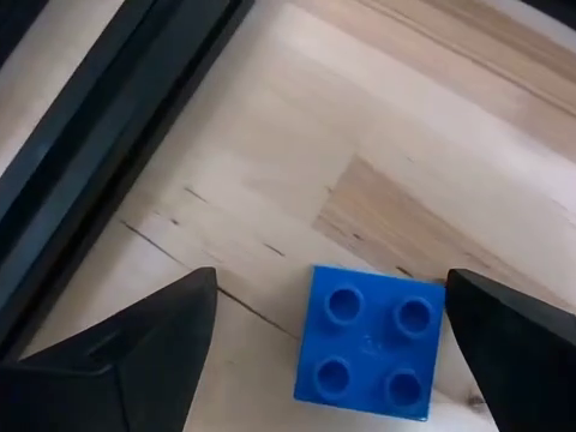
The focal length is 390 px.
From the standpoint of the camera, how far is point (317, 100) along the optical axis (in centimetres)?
11.6

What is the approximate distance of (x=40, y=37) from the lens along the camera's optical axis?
11.9 centimetres

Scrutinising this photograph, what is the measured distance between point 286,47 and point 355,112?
0.029 meters

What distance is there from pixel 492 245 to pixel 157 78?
0.104 meters

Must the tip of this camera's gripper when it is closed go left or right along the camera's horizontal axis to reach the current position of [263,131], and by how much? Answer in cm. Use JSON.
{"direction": "left", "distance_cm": 2.1}

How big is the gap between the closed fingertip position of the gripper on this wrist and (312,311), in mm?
19

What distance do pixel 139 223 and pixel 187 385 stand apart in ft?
0.161

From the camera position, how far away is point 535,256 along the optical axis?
0.356 feet

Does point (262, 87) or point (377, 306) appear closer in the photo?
point (377, 306)

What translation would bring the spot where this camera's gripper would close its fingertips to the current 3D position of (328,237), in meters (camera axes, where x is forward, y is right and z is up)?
(0.002, -0.002, 0.014)

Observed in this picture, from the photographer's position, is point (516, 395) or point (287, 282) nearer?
point (516, 395)

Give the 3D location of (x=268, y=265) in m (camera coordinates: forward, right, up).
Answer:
(0.111, -0.006, -0.014)

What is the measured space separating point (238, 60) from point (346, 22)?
0.115 ft

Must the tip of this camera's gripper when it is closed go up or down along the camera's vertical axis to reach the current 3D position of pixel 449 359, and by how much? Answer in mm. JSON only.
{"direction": "down", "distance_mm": 20}

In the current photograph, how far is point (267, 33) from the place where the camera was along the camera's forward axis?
0.118 m

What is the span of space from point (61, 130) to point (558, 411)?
0.401 feet

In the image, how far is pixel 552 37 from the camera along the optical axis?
0.375ft

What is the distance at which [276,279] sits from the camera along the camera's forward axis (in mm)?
110

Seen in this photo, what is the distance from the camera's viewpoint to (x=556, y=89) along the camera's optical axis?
0.371 feet

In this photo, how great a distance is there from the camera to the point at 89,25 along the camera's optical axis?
12.0cm

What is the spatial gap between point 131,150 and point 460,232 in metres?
0.095

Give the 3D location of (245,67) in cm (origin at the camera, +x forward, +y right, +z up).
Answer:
(11.7, -1.3, 4.4)

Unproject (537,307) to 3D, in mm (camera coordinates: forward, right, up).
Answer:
(77, 51, -19)

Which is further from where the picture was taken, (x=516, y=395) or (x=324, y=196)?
(x=324, y=196)

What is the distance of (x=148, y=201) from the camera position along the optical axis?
0.374ft
